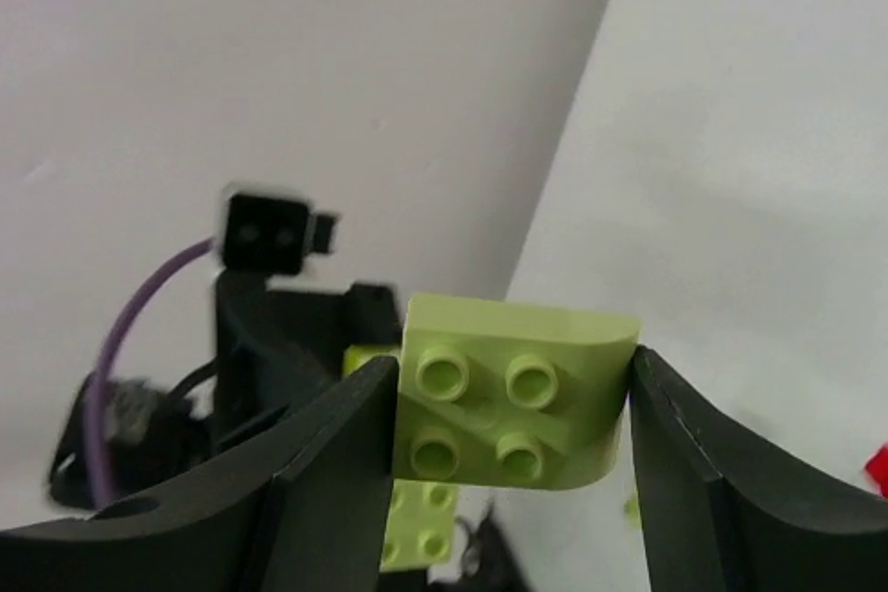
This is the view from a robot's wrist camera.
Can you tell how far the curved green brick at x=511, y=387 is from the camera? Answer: Roughly 13 centimetres from the viewpoint.
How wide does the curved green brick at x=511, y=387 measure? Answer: It measures about 4 centimetres.
